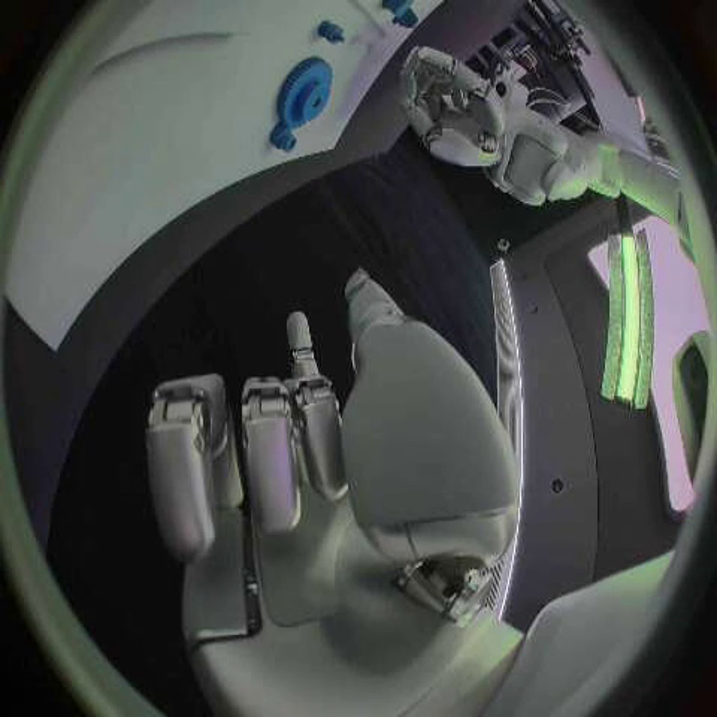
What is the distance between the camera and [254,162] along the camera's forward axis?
144 millimetres

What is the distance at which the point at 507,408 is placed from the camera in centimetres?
156.6

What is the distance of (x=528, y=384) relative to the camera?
1.46 m

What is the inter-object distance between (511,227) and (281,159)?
3123 millimetres

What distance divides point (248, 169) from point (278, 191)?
0.306 feet

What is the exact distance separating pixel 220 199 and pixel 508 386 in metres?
2.28

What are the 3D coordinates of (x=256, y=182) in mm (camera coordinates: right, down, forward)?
(-107, -155, 175)

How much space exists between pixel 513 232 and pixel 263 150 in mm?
3191

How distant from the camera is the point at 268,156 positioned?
15.4cm

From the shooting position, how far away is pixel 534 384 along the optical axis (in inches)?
55.30

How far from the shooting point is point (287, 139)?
0.14 metres

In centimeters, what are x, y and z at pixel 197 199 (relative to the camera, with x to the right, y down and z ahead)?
(-12.7, -10.4, 11.5)

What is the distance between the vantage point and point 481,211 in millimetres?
2079

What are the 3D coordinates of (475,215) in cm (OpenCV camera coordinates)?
(164.1, -153.2, 214.8)

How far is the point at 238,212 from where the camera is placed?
184mm

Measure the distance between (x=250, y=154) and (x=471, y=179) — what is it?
2899mm

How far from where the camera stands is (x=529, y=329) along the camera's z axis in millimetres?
1641
